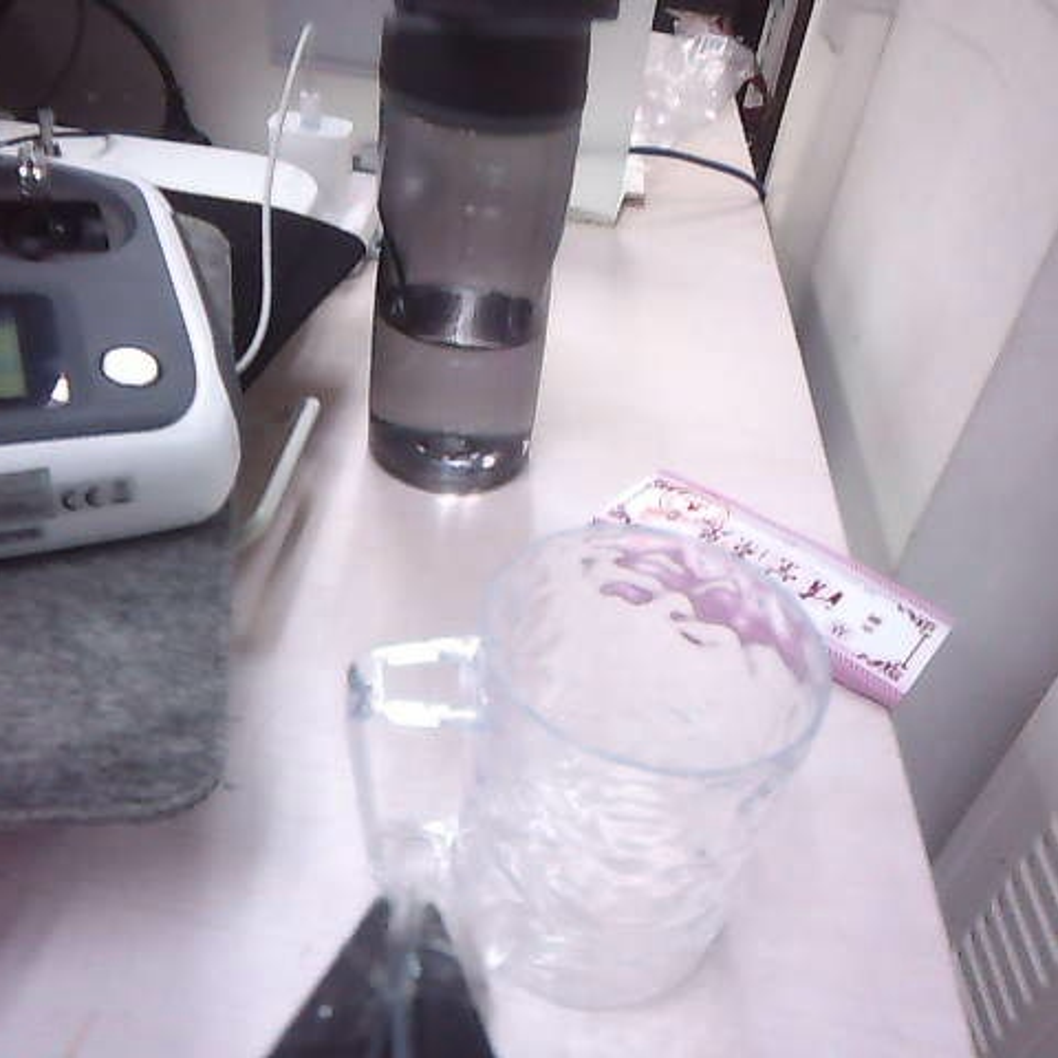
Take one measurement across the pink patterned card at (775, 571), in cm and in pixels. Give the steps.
True size ≈ 13.1 cm
Endpoints: (641, 482), (922, 669)
Size in pixels = sqrt((922 - 641)^2 + (669 - 482)^2) = 338 px
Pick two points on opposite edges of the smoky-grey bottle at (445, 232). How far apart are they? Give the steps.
True size ≈ 6.5 cm
Endpoints: (381, 221), (557, 253)
Size in pixels = sqrt((557 - 381)^2 + (253 - 221)^2) = 179 px
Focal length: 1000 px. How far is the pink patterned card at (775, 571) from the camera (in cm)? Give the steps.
Distance from the camera = focal length * true size / size in pixels = 1000 * 13.1 / 338 = 38.8 cm
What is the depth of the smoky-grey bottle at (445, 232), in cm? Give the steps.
Distance from the camera = focal length * true size / size in pixels = 1000 * 6.5 / 179 = 36.3 cm
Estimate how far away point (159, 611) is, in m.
0.25
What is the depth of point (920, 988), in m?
0.27
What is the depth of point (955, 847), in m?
0.49
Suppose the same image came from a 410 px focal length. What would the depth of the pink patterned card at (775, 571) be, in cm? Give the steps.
Distance from the camera = focal length * true size / size in pixels = 410 * 13.1 / 338 = 15.9 cm
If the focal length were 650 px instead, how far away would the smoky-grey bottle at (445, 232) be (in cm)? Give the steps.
Distance from the camera = focal length * true size / size in pixels = 650 * 6.5 / 179 = 23.6 cm
